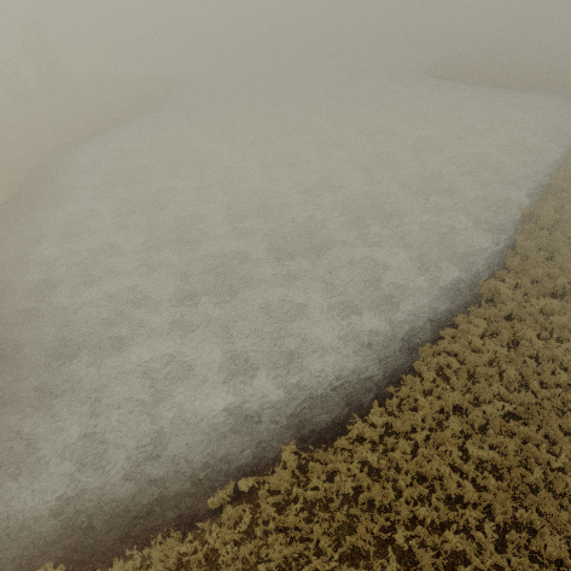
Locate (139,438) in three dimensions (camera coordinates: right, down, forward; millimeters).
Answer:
(-4558, 4806, 12886)

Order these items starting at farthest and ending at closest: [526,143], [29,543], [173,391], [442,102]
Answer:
[442,102]
[526,143]
[173,391]
[29,543]

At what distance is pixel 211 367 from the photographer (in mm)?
14808

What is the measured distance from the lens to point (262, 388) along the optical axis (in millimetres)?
13804

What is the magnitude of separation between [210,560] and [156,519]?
6.24 feet

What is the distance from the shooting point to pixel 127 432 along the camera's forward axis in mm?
13106

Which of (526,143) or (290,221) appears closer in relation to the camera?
(290,221)

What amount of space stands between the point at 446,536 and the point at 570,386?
266 inches

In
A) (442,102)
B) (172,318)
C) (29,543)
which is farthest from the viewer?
(442,102)

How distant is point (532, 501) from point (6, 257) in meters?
25.2

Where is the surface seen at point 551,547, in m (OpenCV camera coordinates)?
(6.26, 6.15, 8.92)

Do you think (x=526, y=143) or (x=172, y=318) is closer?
(x=172, y=318)

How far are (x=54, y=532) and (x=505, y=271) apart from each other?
58.8 ft

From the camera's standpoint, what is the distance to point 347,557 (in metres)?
9.61

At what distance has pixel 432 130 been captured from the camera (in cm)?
3273

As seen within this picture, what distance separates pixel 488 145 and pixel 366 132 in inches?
409

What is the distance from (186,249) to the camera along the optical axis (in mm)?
21131

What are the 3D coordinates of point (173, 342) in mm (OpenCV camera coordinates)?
(-4411, 2217, 15938)

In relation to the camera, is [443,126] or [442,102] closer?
[443,126]

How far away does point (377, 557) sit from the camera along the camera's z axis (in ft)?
31.2
